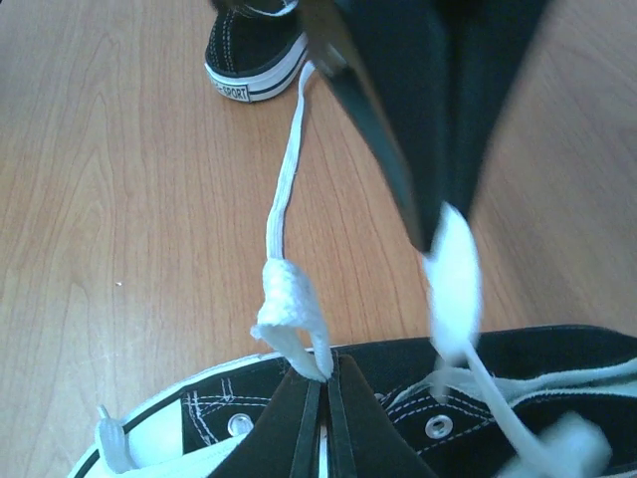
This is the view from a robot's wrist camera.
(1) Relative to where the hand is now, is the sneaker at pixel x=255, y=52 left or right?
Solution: Relative to the end effector, the sneaker at pixel x=255, y=52 falls on the left.
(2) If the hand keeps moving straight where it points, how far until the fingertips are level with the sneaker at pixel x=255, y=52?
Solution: Depth-wise, along the approach, the sneaker at pixel x=255, y=52 lies in front of the fingers by 0.230 m.
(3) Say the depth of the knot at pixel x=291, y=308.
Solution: Along the camera's viewing axis, the knot at pixel x=291, y=308 is 0.060 m out.
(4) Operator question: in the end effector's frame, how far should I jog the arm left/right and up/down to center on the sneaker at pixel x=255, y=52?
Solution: The sideways and vertical offset from the gripper's axis to the sneaker at pixel x=255, y=52 is 0.050 m to the left and 0.071 m up.
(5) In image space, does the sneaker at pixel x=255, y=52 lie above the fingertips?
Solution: Yes.
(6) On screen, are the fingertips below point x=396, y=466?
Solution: No.
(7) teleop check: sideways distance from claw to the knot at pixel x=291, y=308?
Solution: To line the gripper up with the knot at pixel x=291, y=308, it needs to move 0.005 m to the left.
